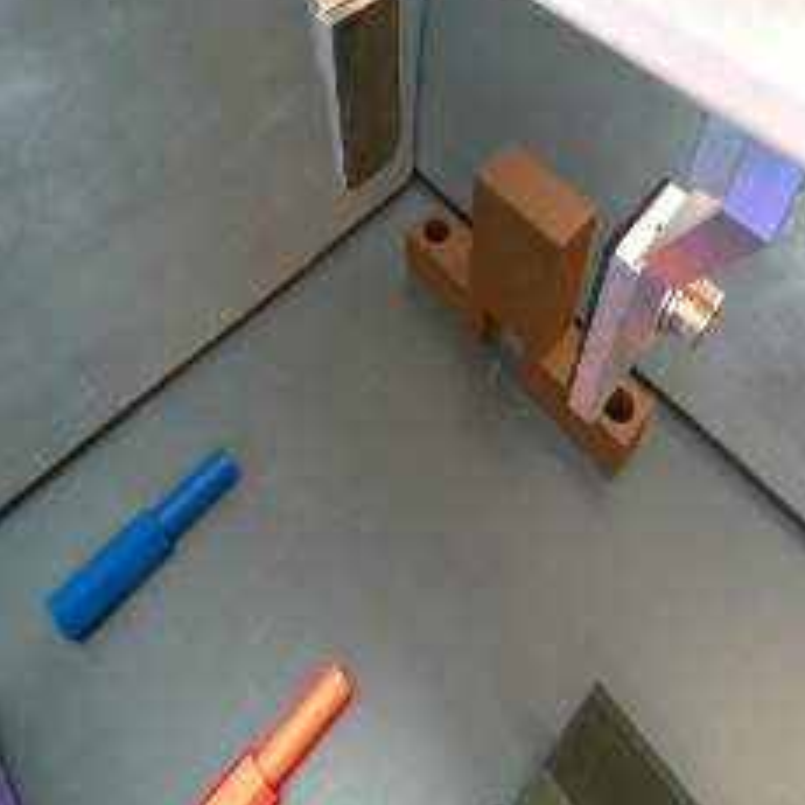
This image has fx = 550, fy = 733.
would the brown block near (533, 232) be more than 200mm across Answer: no
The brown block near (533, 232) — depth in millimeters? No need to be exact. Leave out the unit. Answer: 280
